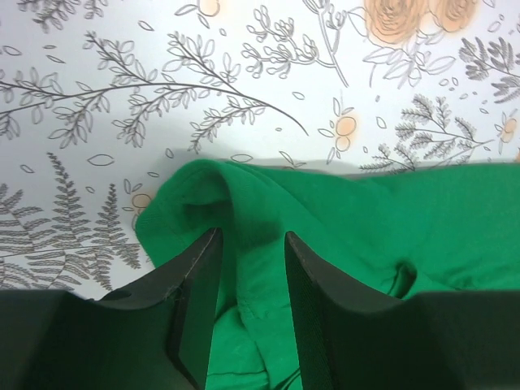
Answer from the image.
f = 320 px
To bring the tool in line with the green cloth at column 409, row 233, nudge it right.
